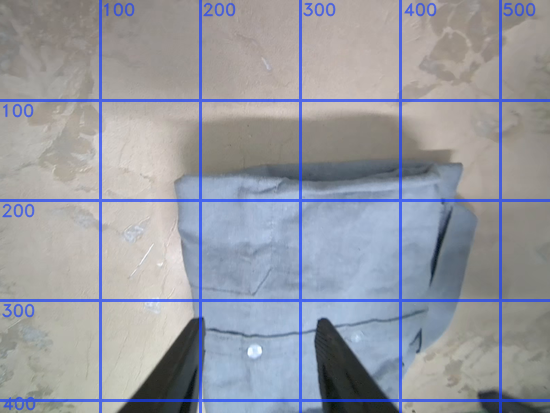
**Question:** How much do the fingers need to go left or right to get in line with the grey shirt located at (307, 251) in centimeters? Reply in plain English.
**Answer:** Roughly 3.5 centimetres right.

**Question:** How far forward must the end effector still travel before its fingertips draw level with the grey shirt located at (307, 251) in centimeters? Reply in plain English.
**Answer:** I'd say 6.6 centimetres.

